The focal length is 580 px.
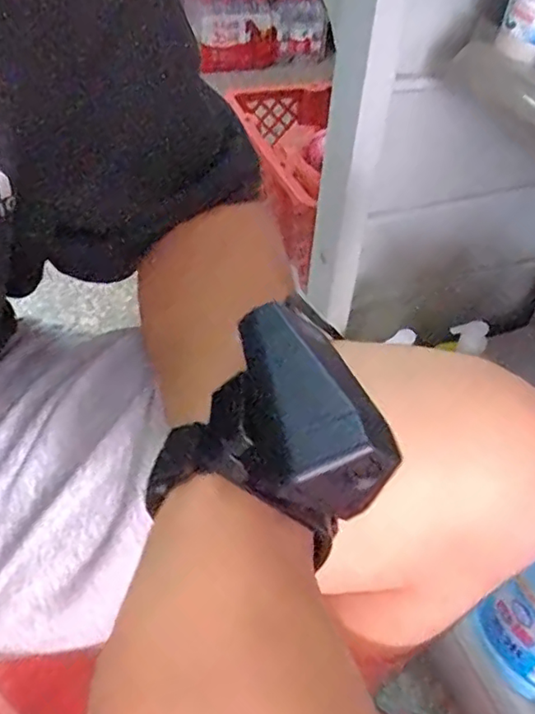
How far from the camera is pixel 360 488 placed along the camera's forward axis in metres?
0.16

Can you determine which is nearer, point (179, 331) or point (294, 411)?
point (294, 411)

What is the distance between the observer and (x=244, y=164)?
0.977 ft

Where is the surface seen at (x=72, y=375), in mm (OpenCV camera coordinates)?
(-108, 10, 336)

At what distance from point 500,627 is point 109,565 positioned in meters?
0.36

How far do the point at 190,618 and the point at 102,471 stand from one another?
6.38 inches

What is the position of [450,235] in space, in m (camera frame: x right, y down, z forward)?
(0.231, -0.154, 0.711)

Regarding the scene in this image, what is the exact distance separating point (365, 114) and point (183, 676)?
1.464 ft

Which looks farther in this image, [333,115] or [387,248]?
[387,248]

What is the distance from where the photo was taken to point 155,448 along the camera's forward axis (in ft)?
0.97

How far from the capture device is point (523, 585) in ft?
1.49

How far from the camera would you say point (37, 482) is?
31.6 cm

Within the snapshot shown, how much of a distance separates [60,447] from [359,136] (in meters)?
0.35

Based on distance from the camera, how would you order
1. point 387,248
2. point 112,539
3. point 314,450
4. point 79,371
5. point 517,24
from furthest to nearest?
point 387,248
point 517,24
point 79,371
point 112,539
point 314,450

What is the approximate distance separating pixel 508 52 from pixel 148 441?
1.347ft

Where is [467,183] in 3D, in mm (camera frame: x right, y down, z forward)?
(215, -186, 597)

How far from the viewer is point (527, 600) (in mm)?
458

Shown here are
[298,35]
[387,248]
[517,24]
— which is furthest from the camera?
[298,35]

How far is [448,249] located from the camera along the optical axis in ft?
2.42

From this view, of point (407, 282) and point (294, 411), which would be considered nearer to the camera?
point (294, 411)

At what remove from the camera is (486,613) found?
0.51 m

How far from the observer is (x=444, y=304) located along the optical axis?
0.82 meters

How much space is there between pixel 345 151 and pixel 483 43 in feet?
0.48
